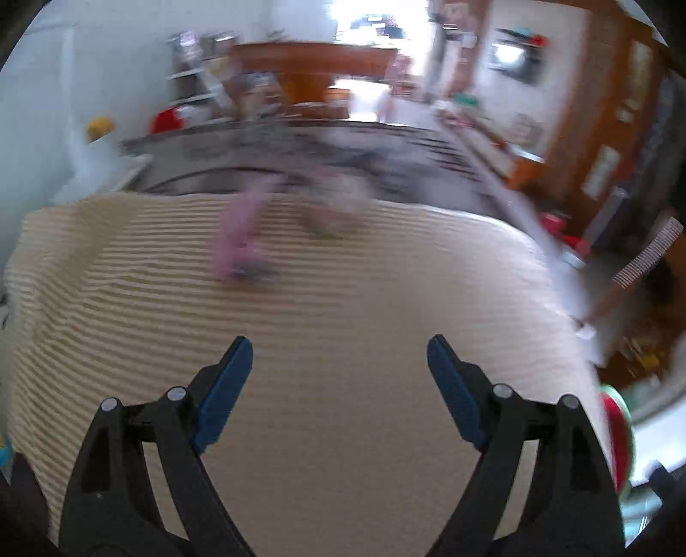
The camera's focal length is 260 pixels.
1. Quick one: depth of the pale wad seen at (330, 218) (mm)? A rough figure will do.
239 mm
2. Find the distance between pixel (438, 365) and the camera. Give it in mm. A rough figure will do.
94 mm
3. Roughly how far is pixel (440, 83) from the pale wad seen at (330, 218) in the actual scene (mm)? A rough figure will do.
4886 mm
